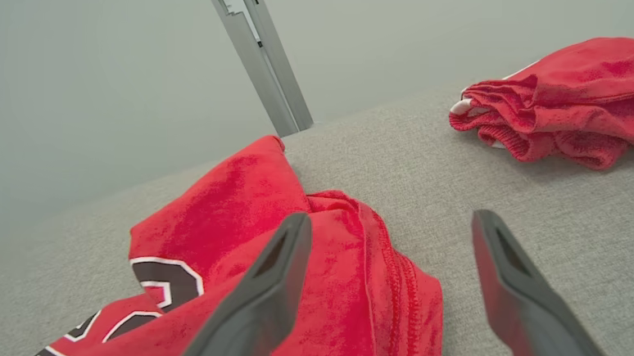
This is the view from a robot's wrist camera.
How far would I have to move to get from pixel (x=98, y=28) to pixel (x=455, y=191) in a straight line, in centimetres?
66.1 cm
farther from camera: pixel (x=98, y=28) or pixel (x=483, y=331)?
pixel (x=98, y=28)
If you stretched a string from pixel (x=23, y=288) straight to pixel (x=29, y=126), how long would it be, in centimetres?
52.2 cm
Which of these two is further from the camera: pixel (x=23, y=288), pixel (x=115, y=73)?
pixel (x=115, y=73)
Report the point-to-point distance between pixel (x=115, y=73) and pixel (x=325, y=16). (in centimetres)
36.6 cm
Tell me how far into the scene pixel (x=325, y=16) sits, measured from the camera. (in centimetres)
69.0 cm
In this photo, does pixel (x=29, y=126) lie less than 100 cm from the point the shot was taken from? Return a boolean.
true
I want to know how far pixel (x=455, y=191) is from the camera. (in centimetres)
26.2 cm
